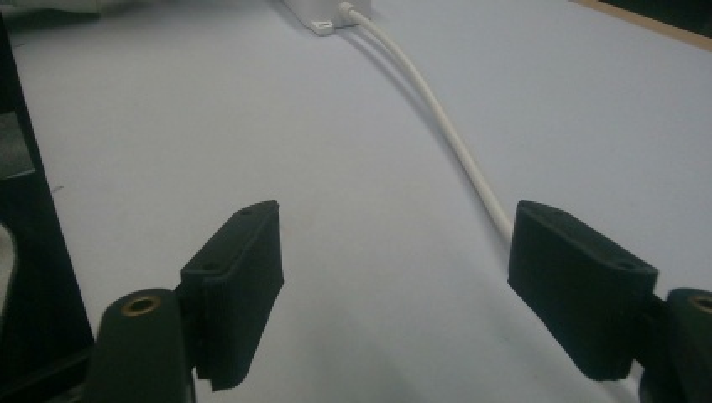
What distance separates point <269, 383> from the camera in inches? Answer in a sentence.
It's 5.3 in away.
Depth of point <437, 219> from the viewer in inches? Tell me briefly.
7.5 in from the camera.
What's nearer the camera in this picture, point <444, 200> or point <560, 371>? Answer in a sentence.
It's point <560, 371>.
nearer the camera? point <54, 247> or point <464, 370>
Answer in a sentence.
Point <464, 370> is the nearer one.
